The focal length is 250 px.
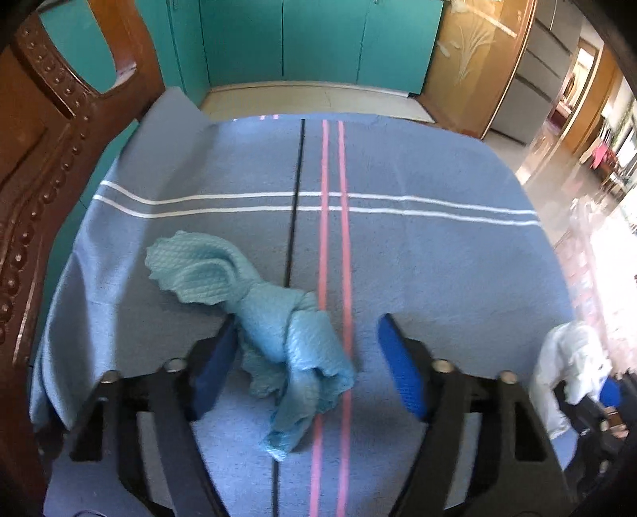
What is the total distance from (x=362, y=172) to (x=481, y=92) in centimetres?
107.4

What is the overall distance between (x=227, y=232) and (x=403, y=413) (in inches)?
5.84

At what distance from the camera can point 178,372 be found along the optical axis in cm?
6.6

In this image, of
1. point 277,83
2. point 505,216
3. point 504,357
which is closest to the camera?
point 504,357

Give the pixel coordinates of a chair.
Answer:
[44,131]

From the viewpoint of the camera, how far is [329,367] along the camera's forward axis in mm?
95

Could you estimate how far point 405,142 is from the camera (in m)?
0.193

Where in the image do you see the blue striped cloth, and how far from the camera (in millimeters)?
(418, 259), 143 millimeters

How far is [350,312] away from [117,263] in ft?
0.528

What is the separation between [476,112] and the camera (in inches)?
29.50

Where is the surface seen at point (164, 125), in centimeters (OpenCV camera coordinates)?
(-13.3, -12.0, 17.2)

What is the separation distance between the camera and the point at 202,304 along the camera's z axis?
5.02 inches

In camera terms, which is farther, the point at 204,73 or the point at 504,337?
the point at 204,73

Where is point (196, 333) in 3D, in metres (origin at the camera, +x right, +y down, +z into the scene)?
(-0.062, 0.042, 0.119)

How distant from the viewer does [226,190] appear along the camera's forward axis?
168 millimetres

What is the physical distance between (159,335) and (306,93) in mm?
1340

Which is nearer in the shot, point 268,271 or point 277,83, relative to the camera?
point 268,271

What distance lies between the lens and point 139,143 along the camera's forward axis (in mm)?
156

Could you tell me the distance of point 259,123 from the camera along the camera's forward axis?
0.202m

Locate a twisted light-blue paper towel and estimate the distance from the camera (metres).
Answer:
(279, 318), 0.100 metres
